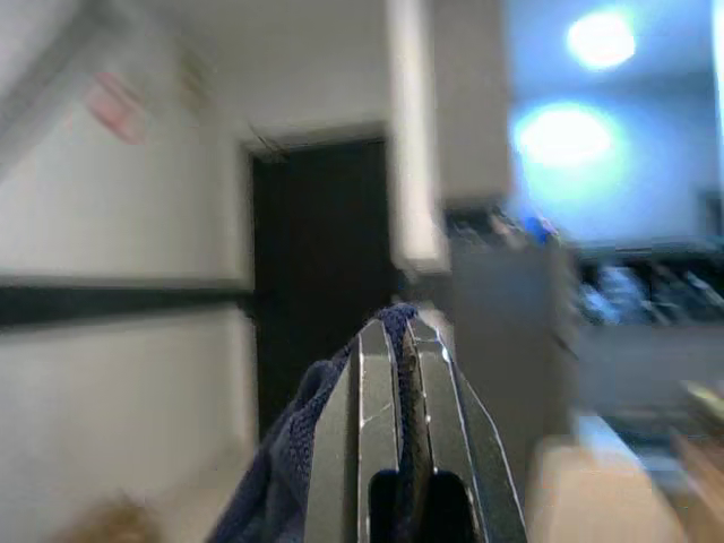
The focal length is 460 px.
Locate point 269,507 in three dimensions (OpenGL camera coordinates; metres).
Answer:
(-0.023, -0.058, -0.112)

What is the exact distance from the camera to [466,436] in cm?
7.3

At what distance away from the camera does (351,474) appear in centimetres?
6.9

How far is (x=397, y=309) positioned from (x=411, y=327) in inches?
0.40

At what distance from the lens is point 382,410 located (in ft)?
0.25

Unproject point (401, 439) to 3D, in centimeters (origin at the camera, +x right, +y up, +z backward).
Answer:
(0.6, -2.7, -7.3)

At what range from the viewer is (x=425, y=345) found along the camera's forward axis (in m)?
0.09

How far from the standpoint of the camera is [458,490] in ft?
0.22

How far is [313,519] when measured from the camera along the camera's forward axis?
0.07m

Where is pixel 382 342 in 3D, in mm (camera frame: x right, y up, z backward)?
(4, -15, -96)

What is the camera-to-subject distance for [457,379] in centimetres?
8.4

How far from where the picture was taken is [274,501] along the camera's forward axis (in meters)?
0.11

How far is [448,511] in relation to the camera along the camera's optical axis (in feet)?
0.22
